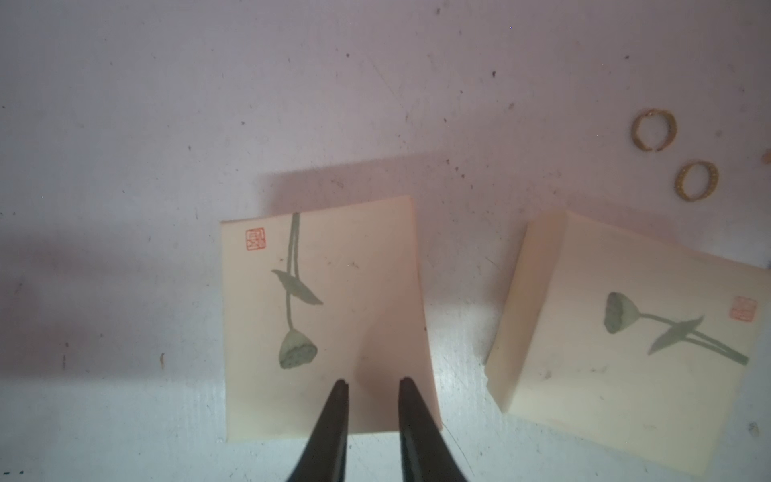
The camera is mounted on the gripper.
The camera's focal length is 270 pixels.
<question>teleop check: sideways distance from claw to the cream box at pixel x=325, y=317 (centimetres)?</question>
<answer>Approximately 2.1 cm to the left.</answer>
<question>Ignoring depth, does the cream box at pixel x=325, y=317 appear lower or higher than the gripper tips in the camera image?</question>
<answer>The cream box at pixel x=325, y=317 is higher in the camera image.</answer>
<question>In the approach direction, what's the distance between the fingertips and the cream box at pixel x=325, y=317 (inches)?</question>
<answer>That'd be 1.0 in.</answer>
